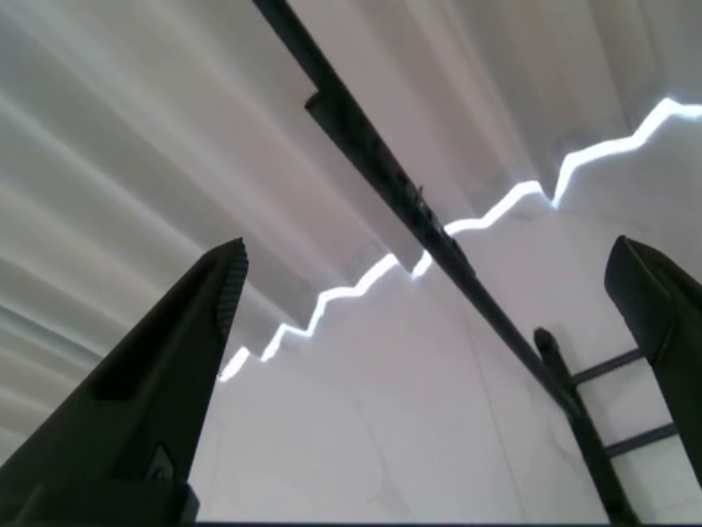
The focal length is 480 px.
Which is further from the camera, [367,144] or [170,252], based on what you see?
[170,252]

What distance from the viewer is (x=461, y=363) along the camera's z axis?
103.3cm

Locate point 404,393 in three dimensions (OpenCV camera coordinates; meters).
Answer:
(0.124, 0.296, 1.079)

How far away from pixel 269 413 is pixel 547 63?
110.3 centimetres

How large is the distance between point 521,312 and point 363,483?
1.650ft

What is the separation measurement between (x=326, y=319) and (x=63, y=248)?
67.5cm

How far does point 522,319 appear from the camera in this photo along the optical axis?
1002 millimetres

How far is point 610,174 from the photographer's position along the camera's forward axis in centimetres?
108.3

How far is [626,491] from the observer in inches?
28.33

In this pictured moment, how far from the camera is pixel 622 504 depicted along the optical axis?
68.9 cm

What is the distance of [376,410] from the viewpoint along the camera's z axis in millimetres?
1100

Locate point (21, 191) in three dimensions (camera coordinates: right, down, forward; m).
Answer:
(-0.698, -0.154, 1.057)

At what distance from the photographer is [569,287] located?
38.48 inches

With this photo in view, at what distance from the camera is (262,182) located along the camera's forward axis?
1124 millimetres

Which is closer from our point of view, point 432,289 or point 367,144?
point 367,144

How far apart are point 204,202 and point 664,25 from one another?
1076 millimetres

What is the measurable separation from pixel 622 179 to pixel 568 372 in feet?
1.629

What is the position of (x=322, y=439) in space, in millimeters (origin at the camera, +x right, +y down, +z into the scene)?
(-66, 424, 1146)

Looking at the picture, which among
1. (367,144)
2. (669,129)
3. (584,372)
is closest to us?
(367,144)

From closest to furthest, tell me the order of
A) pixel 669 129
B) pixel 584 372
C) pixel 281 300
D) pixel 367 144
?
pixel 367 144 → pixel 584 372 → pixel 669 129 → pixel 281 300

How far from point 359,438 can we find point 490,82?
84.5 cm

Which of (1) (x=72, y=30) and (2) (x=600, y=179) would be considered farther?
(2) (x=600, y=179)

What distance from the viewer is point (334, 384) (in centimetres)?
122.5
